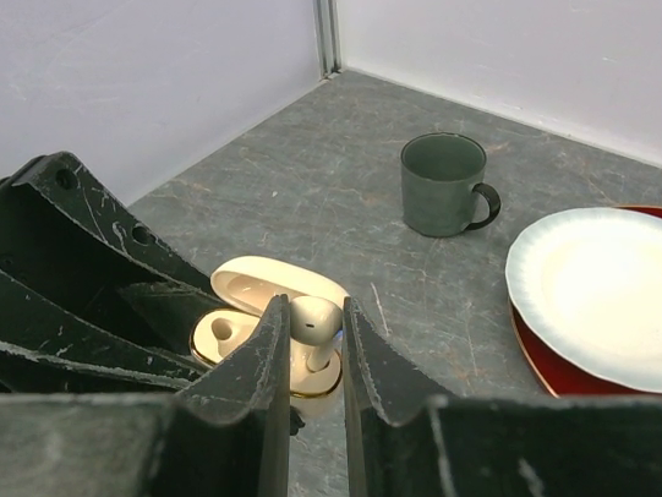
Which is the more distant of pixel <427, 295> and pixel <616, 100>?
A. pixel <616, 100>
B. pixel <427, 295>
A. pixel <616, 100>
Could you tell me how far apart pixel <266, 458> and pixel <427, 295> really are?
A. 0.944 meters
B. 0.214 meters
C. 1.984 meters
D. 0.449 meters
D. 0.449 meters
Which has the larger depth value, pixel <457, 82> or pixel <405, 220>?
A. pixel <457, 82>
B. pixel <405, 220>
A. pixel <457, 82>
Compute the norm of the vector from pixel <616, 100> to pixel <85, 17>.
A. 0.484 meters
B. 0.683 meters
B. 0.683 meters
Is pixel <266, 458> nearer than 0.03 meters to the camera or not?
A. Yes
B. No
B. No
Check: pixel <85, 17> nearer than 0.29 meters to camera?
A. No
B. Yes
A. No
